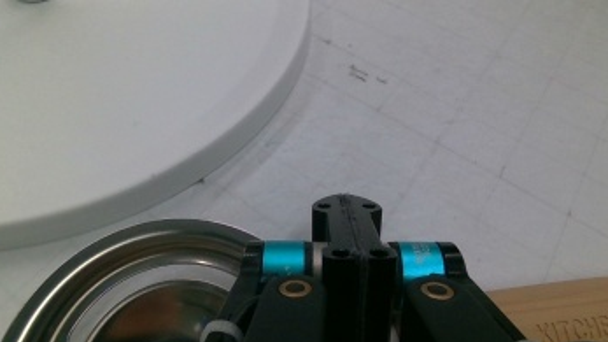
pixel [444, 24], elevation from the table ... 0 cm
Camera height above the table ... 10 cm
